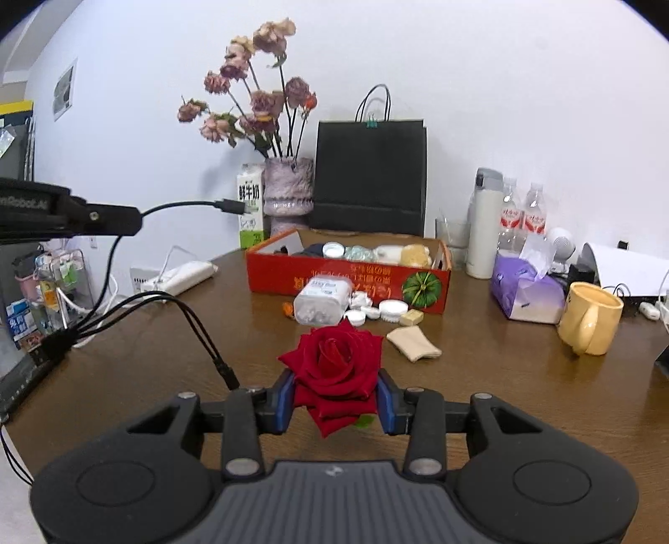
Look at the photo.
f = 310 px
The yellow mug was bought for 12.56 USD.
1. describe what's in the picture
A black gripper holds a red rose in front of a brown table with a red box of small items, a vase of flowers, a black paper bag, bottles, a tissue pack and a yellow mug.
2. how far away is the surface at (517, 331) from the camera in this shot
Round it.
Looks like 0.39 m.
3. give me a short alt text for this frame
Gripper holding a flower above a cluttered table
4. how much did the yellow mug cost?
The yellow mug cost 12.56 USD.
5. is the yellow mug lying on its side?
No, it's upright.
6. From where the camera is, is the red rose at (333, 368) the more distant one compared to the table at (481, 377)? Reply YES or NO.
NO
